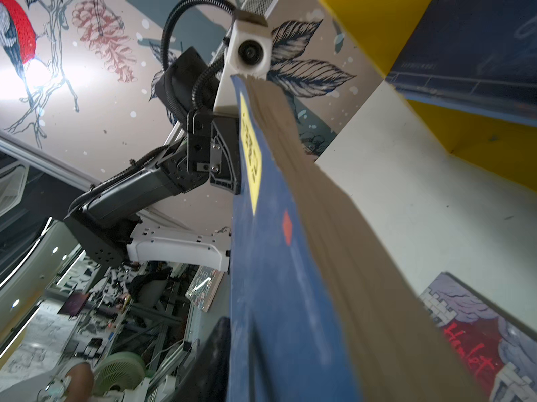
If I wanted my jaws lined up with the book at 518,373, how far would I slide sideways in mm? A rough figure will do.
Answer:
The TCP must translate sideways to align with the book at 518,373, by 216 millimeters to the right.
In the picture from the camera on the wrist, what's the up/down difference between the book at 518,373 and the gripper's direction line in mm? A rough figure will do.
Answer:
Looking through the wrist camera, the vertical separation between the gripper's forward line and the book at 518,373 is 124 millimeters down.
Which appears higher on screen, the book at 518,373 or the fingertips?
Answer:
In the picture, the fingertips appear higher than the book at 518,373.
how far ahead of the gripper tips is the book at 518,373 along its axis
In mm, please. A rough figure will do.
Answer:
The along-axis distance from the fingertips to the book at 518,373 works out to 45 millimeters.
